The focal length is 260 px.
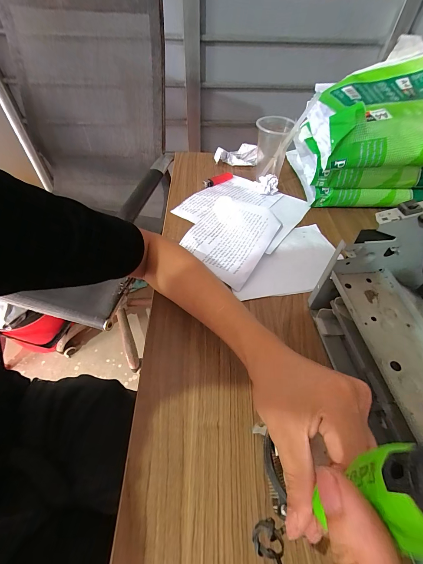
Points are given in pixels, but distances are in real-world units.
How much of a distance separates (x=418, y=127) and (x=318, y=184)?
0.167 metres

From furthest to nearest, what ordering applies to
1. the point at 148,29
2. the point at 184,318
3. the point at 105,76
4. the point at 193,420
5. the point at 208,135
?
the point at 208,135 → the point at 105,76 → the point at 148,29 → the point at 184,318 → the point at 193,420

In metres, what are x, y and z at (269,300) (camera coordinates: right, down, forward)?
(0.090, 0.029, 0.396)

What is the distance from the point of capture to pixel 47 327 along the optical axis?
0.980 metres

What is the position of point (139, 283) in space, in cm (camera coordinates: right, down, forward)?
(-35.6, 0.7, 126.5)

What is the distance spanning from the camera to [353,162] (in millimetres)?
427

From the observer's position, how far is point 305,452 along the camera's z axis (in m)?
0.172

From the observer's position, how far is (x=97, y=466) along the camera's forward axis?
0.351 metres

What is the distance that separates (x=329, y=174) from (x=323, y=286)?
0.874ft

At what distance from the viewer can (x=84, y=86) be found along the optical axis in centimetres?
74.1

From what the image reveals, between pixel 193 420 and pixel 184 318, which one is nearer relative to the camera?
pixel 193 420

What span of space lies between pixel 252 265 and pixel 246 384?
0.188m

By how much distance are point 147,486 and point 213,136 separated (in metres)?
1.195

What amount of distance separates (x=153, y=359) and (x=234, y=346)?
0.414 ft

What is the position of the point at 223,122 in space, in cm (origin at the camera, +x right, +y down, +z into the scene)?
(4.8, -66.7, 107.9)

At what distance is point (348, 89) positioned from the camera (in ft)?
1.546

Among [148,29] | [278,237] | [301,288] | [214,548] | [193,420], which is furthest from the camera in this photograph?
[148,29]

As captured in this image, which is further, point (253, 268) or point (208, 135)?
point (208, 135)

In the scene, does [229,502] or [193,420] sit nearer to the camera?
[229,502]

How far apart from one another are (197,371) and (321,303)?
0.196 m

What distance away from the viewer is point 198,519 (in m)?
0.238

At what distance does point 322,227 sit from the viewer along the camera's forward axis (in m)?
0.529

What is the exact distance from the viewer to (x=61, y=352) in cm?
103.2
